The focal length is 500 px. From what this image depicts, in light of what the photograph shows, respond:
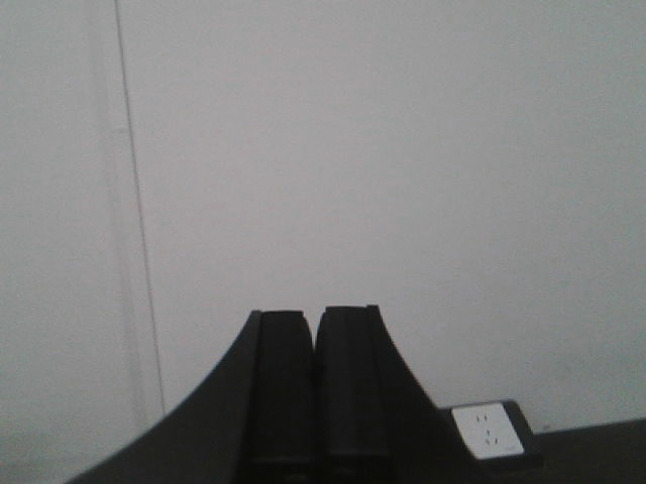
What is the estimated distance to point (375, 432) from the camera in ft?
0.245

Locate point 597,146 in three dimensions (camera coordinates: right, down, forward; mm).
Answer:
(475, -122, 834)

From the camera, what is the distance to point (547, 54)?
81.1cm

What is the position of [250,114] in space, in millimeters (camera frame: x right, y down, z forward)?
(-94, -166, 782)

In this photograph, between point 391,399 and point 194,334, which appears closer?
point 391,399

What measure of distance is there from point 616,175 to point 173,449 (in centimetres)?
94.3

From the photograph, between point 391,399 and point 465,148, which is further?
point 465,148

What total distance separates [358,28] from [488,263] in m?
0.435

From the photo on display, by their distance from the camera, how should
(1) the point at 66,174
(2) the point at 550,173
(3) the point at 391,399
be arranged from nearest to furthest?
(3) the point at 391,399 → (1) the point at 66,174 → (2) the point at 550,173

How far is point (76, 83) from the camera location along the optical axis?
75.8 centimetres

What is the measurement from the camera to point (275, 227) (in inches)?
31.38

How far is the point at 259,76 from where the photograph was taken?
0.778m

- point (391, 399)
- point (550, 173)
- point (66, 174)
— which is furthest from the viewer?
point (550, 173)

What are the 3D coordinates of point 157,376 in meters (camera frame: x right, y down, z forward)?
(-0.242, 0.249, 0.794)

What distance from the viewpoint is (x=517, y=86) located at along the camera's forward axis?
0.811 metres

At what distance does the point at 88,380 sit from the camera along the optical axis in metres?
0.784

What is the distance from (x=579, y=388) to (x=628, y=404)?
9.9 cm

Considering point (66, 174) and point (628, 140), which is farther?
point (628, 140)

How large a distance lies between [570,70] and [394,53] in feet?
0.959

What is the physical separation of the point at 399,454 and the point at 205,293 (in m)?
0.752

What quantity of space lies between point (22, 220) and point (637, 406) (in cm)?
106.8

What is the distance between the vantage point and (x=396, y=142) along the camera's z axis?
80.2cm

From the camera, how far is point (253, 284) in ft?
2.625
